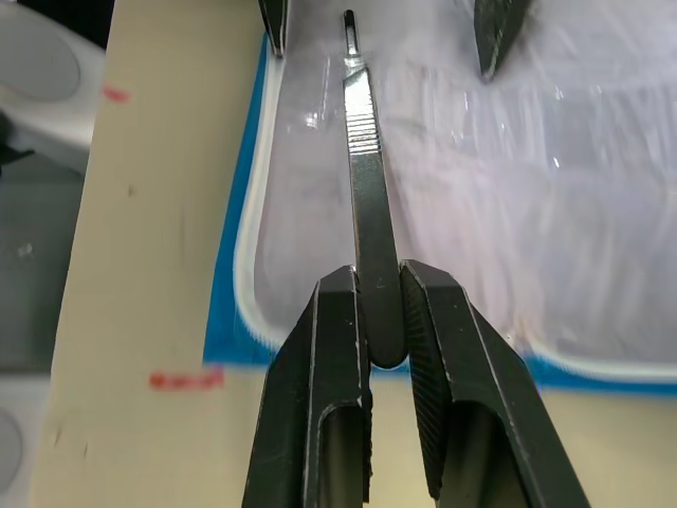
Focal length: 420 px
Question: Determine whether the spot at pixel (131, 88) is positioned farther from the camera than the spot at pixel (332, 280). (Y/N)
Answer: Y

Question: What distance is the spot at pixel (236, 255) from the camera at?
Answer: Close to 12.8 centimeters.

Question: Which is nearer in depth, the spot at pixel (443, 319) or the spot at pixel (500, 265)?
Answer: Looks like the spot at pixel (443, 319).

